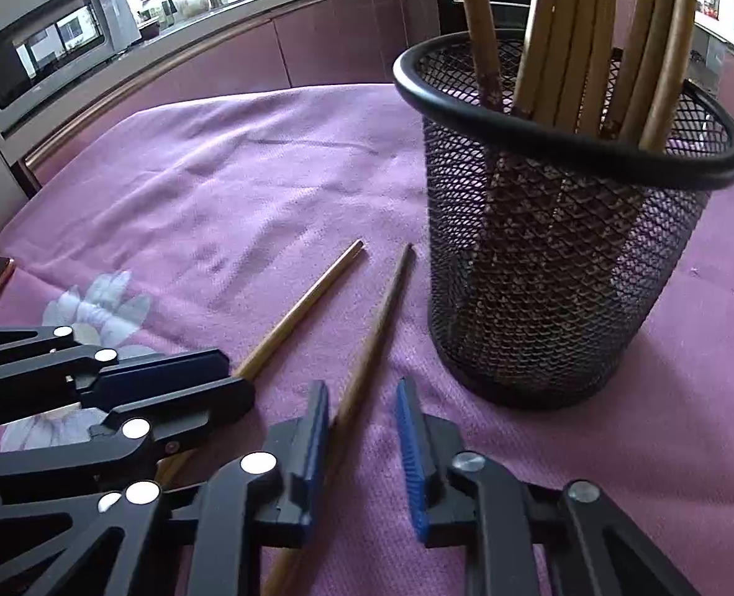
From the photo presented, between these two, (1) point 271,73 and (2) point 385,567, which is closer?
(2) point 385,567

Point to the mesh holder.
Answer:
(562, 266)

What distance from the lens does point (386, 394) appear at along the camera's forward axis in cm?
12.9

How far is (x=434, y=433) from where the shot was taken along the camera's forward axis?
94 millimetres

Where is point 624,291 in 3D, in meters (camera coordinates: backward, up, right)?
(-0.071, 0.001, 0.058)

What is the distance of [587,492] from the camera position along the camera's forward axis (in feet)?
0.213

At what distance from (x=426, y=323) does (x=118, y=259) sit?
195 mm

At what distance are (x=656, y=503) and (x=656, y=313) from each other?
0.080m

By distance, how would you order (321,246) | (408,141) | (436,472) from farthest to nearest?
(408,141), (321,246), (436,472)

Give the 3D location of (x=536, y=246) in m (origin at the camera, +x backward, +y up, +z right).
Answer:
(-0.070, 0.010, 0.034)

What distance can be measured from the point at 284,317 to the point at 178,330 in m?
0.053

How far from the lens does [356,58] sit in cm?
123.4

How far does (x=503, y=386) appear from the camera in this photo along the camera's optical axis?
115mm

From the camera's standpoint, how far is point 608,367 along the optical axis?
0.104 metres

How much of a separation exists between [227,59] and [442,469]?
36.10 inches

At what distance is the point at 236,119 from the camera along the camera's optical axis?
29.4 cm

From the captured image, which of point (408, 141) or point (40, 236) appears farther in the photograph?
point (40, 236)

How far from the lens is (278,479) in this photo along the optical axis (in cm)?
7.5
